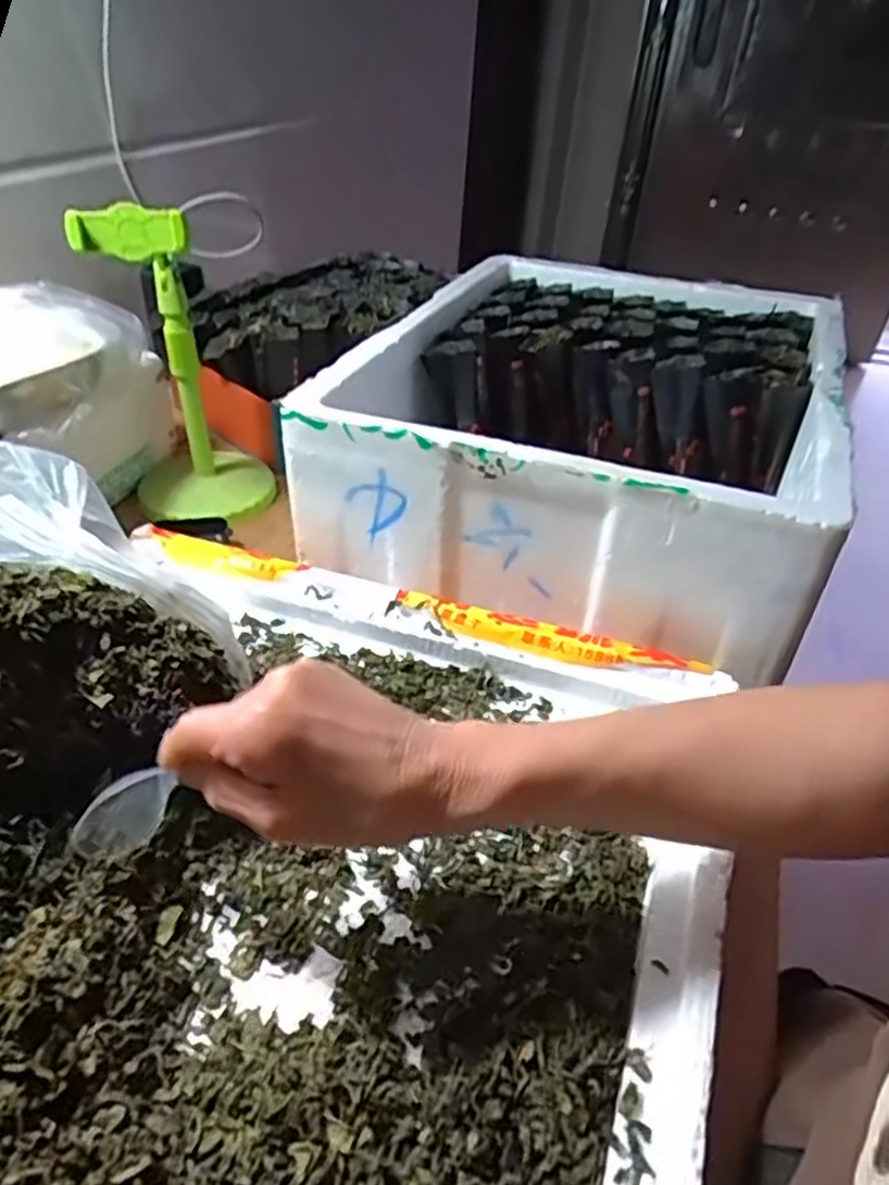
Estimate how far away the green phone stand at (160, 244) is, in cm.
61.9
